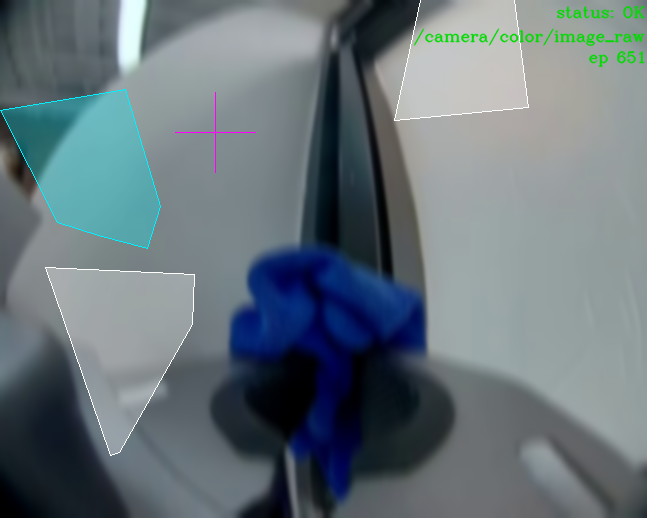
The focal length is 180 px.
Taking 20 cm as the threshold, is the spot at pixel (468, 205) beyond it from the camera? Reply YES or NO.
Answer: NO.
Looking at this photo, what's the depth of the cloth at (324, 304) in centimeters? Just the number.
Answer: 9.2
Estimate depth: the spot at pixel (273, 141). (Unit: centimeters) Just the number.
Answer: 21.1
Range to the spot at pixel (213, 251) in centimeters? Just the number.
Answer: 16.5
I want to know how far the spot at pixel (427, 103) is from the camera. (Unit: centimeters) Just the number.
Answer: 16.1
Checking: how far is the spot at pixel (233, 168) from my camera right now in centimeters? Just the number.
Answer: 18.3
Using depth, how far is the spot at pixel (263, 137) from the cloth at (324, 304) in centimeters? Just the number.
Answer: 23.2
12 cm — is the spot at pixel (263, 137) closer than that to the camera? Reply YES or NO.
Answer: NO.
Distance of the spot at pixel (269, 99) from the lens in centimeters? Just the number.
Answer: 22.3
